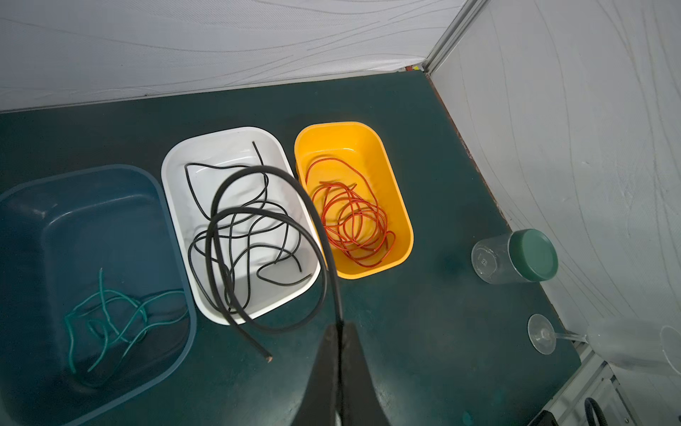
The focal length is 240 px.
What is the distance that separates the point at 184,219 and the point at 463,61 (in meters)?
0.691

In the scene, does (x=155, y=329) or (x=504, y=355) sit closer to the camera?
(x=155, y=329)

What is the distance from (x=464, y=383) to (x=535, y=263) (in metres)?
0.223

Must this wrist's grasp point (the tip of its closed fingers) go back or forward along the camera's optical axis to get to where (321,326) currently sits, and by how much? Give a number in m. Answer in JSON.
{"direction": "forward", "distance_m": 0.276}

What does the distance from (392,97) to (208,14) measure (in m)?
0.389

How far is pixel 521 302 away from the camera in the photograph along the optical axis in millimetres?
490

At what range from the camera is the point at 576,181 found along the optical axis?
1.536 ft

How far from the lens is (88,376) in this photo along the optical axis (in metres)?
0.278

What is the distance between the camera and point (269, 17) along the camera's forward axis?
38.6 centimetres

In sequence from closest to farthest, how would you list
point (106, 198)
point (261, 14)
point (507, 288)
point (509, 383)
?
1. point (106, 198)
2. point (261, 14)
3. point (509, 383)
4. point (507, 288)

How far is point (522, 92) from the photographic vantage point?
0.505 metres

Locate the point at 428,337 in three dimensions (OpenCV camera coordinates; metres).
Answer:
(0.161, 0.215, 0.413)

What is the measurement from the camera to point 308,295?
14.90 inches

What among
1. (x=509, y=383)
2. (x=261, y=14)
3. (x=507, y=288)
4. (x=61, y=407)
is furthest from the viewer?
(x=507, y=288)

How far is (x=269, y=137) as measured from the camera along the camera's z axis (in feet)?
1.207

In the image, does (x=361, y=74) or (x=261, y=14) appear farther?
(x=361, y=74)

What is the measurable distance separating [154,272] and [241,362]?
0.167 meters

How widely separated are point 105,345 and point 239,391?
169mm

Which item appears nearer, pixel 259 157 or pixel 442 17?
pixel 259 157

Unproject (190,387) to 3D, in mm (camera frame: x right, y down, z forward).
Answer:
(-185, 218, 304)

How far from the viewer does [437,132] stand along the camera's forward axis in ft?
1.889

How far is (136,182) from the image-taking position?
1.068ft

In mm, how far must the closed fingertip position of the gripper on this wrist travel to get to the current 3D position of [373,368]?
342

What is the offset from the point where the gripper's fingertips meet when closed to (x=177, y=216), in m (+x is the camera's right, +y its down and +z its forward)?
(-0.201, -0.038, 0.211)

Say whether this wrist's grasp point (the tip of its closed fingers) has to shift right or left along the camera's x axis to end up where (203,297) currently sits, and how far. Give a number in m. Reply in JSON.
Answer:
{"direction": "left", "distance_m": 0.158}

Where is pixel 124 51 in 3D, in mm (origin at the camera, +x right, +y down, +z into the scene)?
(-308, -209, 346)

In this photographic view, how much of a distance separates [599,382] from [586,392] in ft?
0.145
